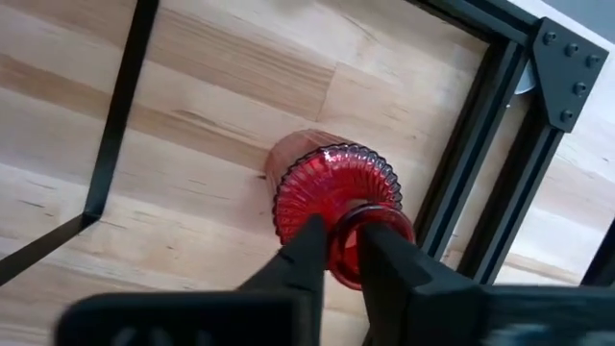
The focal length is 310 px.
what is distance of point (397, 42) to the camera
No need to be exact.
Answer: 8 inches
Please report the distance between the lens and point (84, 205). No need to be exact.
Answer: 8 inches
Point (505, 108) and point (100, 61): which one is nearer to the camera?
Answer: Point (100, 61)
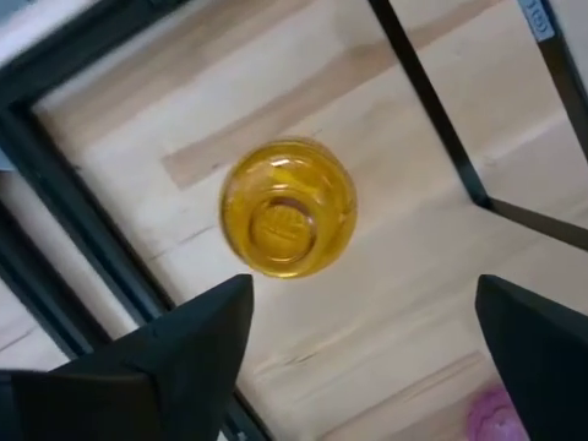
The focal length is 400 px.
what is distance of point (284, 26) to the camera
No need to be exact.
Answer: 10 inches
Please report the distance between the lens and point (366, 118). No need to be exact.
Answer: 10 inches
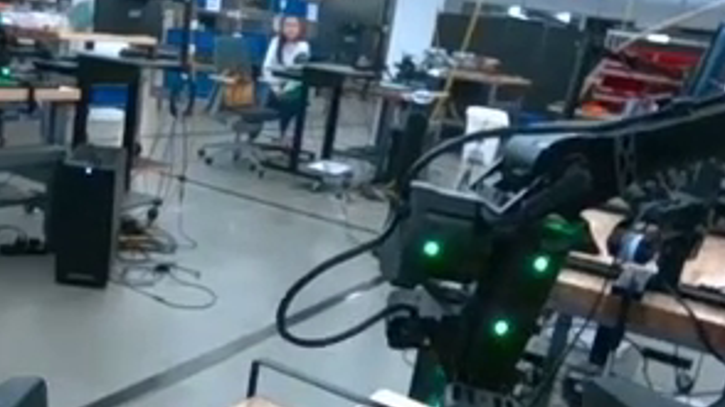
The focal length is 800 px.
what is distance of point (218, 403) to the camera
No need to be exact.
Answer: 106 inches
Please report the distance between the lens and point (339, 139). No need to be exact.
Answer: 228 inches
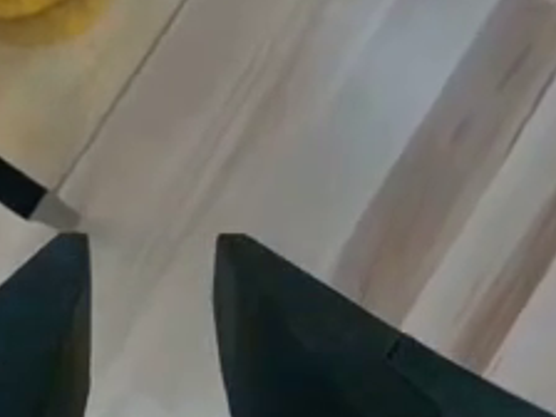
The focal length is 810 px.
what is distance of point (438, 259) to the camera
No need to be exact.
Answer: 17 inches
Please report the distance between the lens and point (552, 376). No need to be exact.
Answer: 17 inches
